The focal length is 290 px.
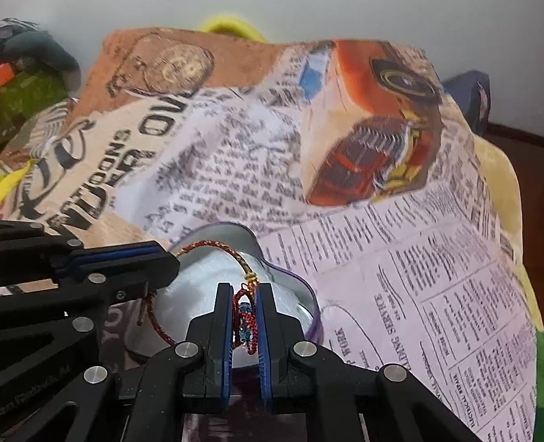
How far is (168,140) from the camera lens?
262 mm

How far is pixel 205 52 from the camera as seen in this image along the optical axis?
46.9 centimetres

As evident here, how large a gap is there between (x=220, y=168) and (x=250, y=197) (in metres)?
0.038

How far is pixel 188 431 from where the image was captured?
0.373 feet

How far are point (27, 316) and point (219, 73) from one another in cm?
48.7

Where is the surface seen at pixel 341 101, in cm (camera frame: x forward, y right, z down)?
(42.9, 11.5, -18.9)

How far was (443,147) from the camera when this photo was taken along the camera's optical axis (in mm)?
283

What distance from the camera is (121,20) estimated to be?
103.6 centimetres

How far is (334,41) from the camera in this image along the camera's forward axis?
0.592 m

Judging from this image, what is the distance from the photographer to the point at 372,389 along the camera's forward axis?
68mm

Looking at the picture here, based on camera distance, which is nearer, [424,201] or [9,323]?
[9,323]

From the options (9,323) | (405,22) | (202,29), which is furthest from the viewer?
(202,29)

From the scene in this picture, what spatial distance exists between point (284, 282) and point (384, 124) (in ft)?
0.868

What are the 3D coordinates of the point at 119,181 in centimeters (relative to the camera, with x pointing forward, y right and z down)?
(22.6, -13.1, -3.5)

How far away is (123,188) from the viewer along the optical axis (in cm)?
22.3

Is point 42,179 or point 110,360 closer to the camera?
point 110,360

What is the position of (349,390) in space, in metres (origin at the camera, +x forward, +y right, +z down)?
(0.064, 0.021, 0.043)

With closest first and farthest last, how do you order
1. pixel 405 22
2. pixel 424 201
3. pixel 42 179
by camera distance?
pixel 424 201, pixel 42 179, pixel 405 22

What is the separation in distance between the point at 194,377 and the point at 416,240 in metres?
0.175

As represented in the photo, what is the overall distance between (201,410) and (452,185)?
272 mm

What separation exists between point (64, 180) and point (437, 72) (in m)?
1.500

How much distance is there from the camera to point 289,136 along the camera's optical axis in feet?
0.856

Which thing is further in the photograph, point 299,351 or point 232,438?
point 232,438
